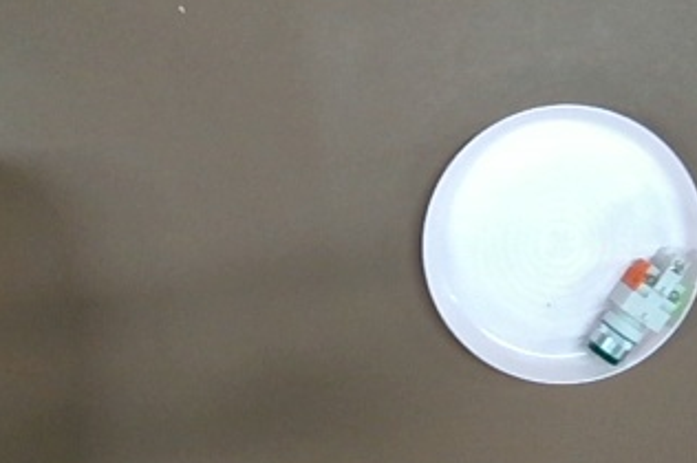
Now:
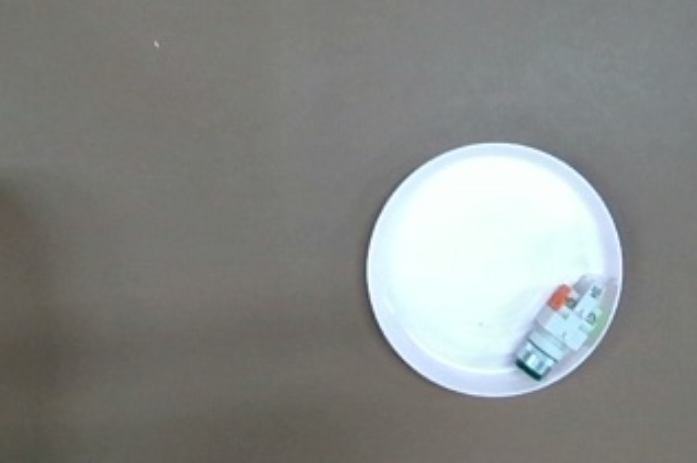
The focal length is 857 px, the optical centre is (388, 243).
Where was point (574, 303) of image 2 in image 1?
[654, 279]
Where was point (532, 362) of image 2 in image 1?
[608, 345]
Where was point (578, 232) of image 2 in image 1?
[657, 200]
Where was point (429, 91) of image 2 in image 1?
[484, 49]
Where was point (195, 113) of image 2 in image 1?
[227, 84]
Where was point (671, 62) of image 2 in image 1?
out of view
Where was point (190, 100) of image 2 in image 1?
[222, 69]
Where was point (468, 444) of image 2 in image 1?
[537, 434]
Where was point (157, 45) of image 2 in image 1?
[183, 9]
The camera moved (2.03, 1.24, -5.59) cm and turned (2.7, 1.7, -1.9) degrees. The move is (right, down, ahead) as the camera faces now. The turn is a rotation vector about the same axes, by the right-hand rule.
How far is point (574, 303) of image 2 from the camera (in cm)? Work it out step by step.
Match in image 1: (654, 279)
Lens distortion: small
With the camera's turn undone = (654, 279) rotated by (-2.7, -1.7, 1.9) degrees = (625, 327)
Parallax in x = 625 - 574 = 51 px
Pixels from centre = 625 - 388 = 237 px
Depth = (focal length * move right - pixels from centre * move ahead) / parallax = (857 * 2.03 - 237 * (-5.59)) / 51 = (1739.71 - (-1324.83)) / 51 = 3064.54 / 51 = 60.1 cm
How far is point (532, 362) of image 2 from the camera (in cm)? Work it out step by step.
Match in image 1: (608, 345)
Lens distortion: small
With the camera's turn undone = (608, 345) rotated by (-2.7, -1.7, 1.9) degrees = (578, 392)
Parallax in x = 578 - 532 = 46 px
Pixels from centre = 578 - 388 = 190 px
Depth = (focal length * move right - pixels from centre * move ahead) / parallax = (857 * 2.03 - 190 * (-5.59)) / 46 = (1739.71 - (-1062.1)) / 46 = 2801.81 / 46 = 60.9 cm
